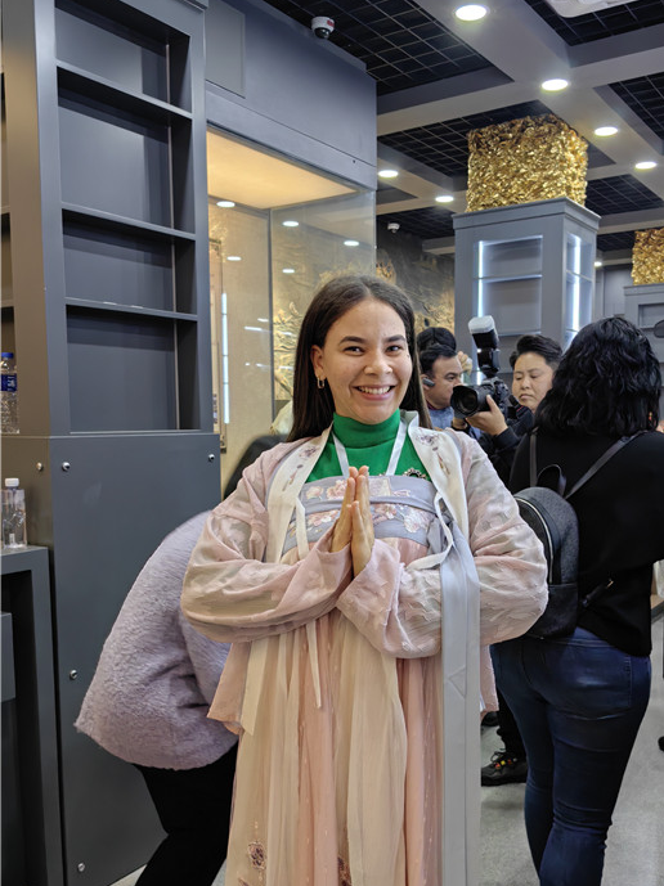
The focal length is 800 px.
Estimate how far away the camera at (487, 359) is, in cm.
270.0
